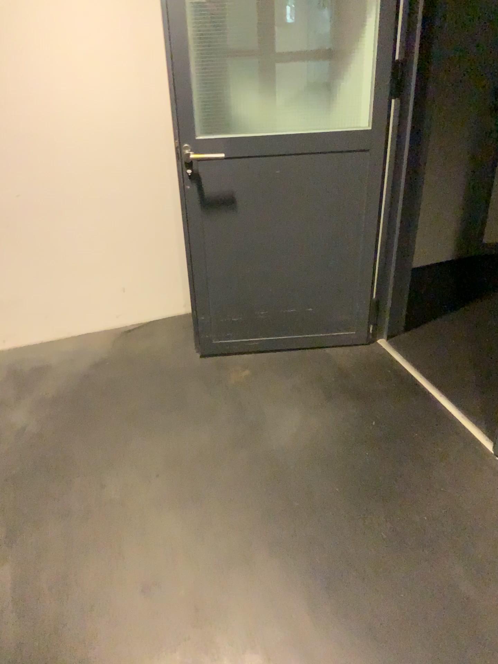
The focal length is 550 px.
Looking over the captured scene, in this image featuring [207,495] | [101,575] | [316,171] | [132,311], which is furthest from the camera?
[132,311]

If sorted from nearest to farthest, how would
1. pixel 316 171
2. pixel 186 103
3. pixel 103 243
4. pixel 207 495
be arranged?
1. pixel 207 495
2. pixel 186 103
3. pixel 316 171
4. pixel 103 243

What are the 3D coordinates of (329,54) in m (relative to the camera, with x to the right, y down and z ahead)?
(0.31, -1.04, 2.13)

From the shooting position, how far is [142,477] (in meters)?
2.08

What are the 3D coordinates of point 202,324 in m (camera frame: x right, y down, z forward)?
(-0.22, 0.00, 2.66)

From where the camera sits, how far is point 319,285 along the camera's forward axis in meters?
2.61

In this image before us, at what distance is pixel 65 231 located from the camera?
2.74 metres

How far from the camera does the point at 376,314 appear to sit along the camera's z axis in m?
2.78

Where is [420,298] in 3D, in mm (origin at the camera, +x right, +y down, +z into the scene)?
(995, -153, 3189)

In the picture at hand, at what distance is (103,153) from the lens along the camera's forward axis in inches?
104

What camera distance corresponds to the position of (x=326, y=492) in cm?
196

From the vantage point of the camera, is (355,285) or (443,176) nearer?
(355,285)

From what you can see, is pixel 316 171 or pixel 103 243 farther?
pixel 103 243

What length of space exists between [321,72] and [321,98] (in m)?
0.09

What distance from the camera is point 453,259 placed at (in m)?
3.60

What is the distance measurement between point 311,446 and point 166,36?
1.65 metres

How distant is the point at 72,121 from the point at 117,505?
1.70 meters

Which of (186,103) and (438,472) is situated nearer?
(438,472)

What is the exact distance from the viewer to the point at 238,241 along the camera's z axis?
2.46 metres

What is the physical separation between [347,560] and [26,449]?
134cm

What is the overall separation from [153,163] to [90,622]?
2014mm

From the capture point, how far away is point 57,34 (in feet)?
7.70

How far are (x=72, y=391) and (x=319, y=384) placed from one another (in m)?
1.14
